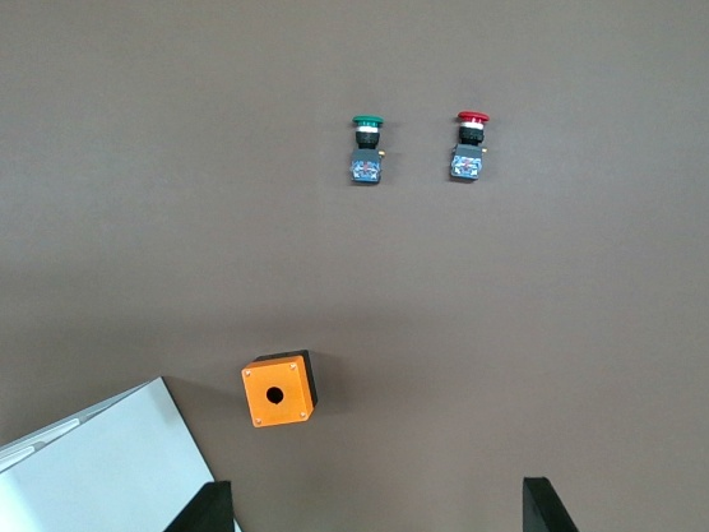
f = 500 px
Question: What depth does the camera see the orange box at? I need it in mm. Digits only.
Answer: 619

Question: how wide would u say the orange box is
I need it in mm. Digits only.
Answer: 87

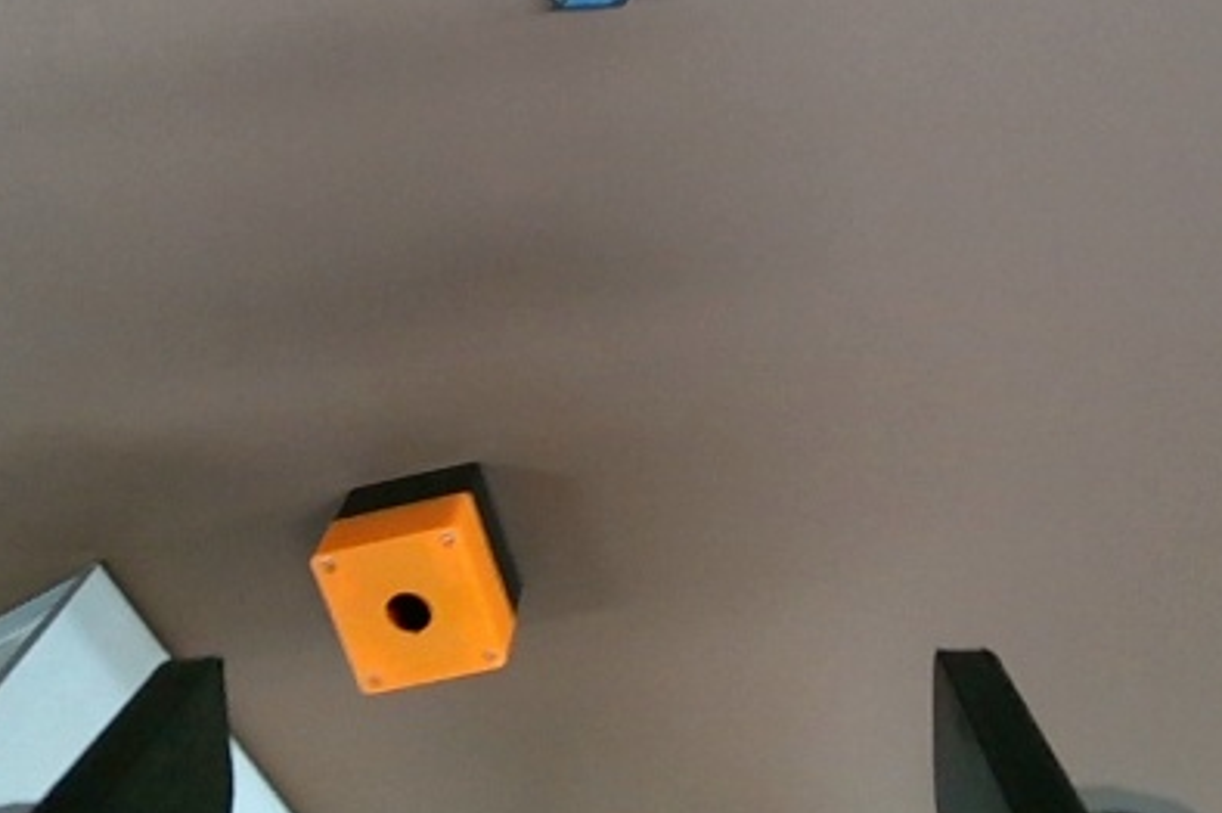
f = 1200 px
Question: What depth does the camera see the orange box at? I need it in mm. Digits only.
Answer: 552

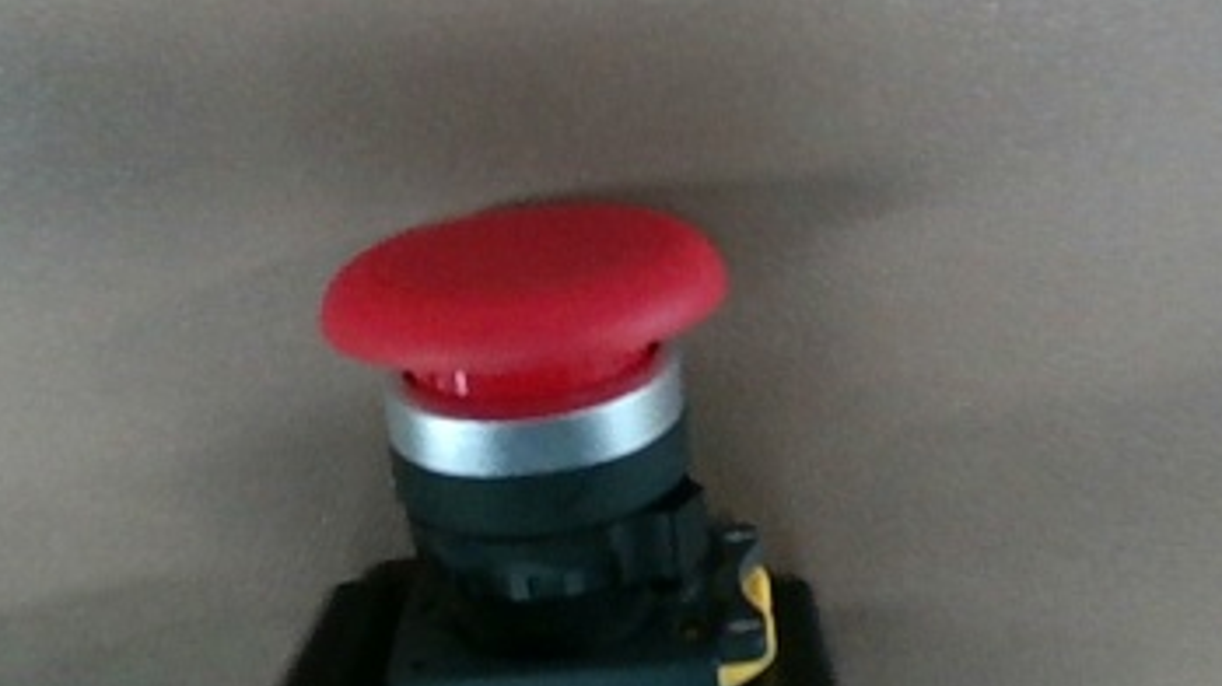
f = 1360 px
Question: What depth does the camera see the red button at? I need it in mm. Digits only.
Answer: 125

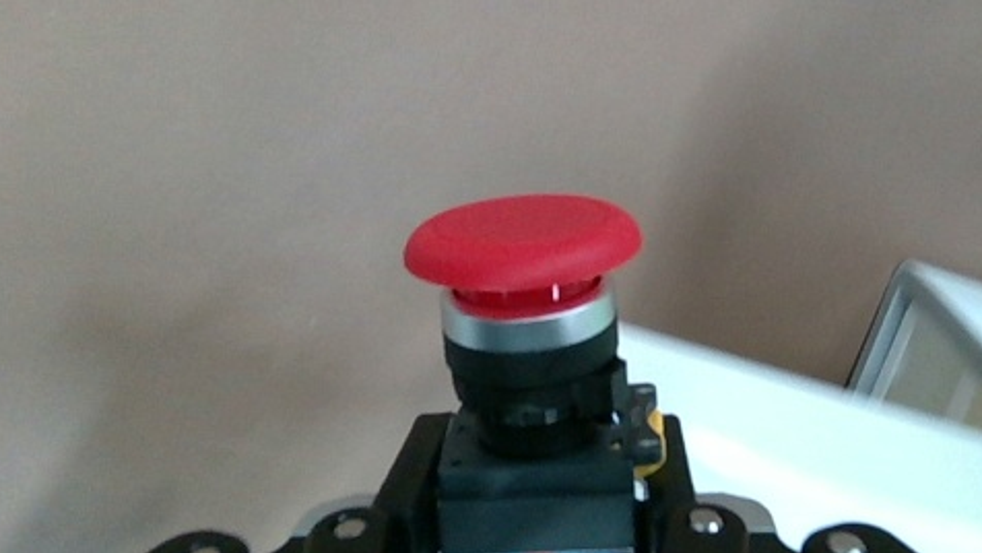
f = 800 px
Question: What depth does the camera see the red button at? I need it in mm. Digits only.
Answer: 126

